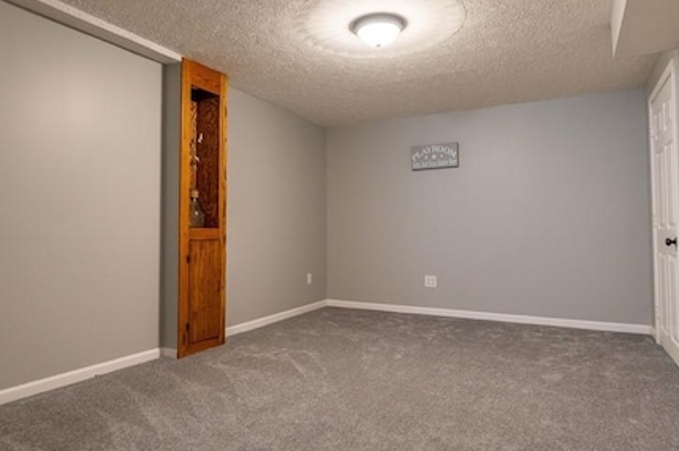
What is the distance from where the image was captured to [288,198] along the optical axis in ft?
16.1

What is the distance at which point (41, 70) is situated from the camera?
2.58 m

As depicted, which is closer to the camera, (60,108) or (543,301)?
(60,108)

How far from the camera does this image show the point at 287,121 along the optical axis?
4.89 m

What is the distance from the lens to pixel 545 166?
15.2 feet

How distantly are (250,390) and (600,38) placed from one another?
3151 millimetres

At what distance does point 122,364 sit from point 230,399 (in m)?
1.00

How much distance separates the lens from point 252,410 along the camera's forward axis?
7.76ft

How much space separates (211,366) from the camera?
311 centimetres

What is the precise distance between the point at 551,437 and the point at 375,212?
3.50 meters

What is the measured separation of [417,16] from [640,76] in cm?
235

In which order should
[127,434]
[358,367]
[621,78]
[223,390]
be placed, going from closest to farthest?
1. [127,434]
2. [223,390]
3. [358,367]
4. [621,78]

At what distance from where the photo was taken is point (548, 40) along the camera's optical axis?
318cm

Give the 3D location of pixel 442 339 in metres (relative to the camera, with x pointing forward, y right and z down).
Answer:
(3.97, 0.84, 0.94)

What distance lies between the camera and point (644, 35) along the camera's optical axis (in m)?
2.68

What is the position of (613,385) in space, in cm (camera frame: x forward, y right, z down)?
(282, 156, 91)

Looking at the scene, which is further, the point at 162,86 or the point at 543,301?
the point at 543,301

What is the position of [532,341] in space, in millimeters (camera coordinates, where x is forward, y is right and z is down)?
(3917, 1549, 928)

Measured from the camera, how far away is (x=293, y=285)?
4985mm

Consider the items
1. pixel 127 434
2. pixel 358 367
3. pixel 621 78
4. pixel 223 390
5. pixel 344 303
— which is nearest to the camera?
pixel 127 434

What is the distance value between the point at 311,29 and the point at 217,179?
4.74 ft

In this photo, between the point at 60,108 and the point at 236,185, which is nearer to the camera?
the point at 60,108

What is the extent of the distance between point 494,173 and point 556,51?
161 cm
